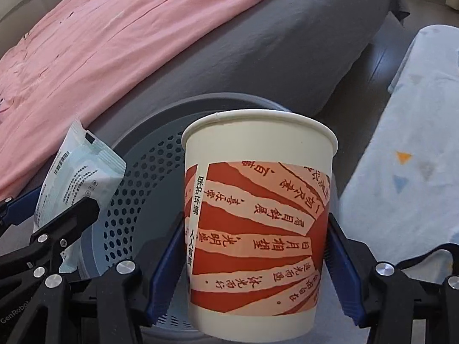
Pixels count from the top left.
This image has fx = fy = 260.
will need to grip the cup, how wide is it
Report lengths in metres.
0.055
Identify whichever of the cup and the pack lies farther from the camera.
pack
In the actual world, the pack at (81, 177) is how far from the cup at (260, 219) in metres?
0.131
